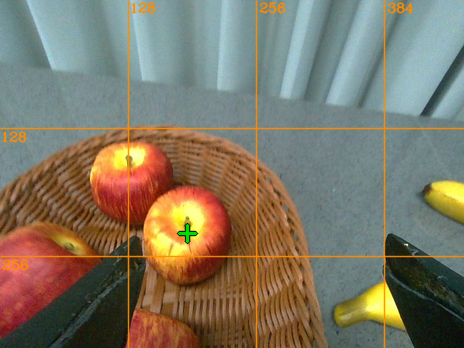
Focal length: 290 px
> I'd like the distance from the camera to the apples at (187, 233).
approximately 20.3 cm
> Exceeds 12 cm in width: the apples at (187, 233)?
no
